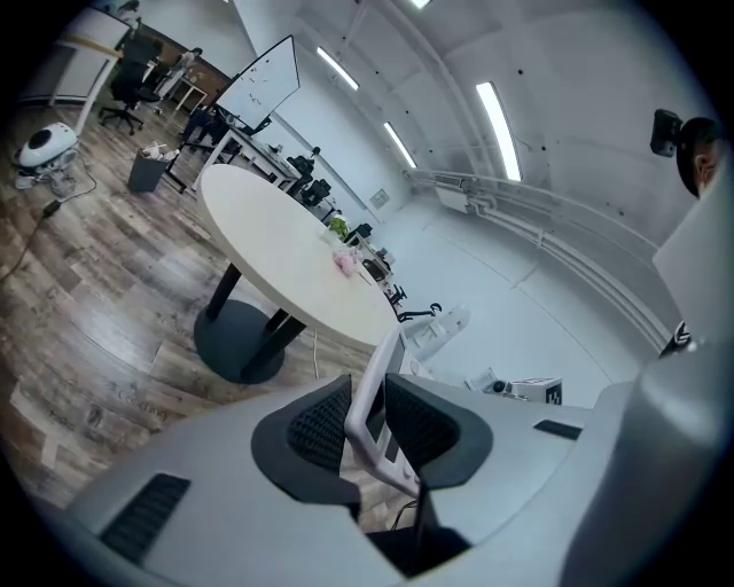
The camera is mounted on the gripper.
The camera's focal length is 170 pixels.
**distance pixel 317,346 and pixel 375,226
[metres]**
5.36m

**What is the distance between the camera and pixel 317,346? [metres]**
1.45m

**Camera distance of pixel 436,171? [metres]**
3.47m

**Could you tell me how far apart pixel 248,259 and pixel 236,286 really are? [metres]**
1.16m

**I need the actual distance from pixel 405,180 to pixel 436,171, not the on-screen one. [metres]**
2.00m

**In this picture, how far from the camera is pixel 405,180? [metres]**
5.20m

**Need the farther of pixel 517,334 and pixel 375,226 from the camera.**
Pixel 375,226

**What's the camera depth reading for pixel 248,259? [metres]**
0.26m

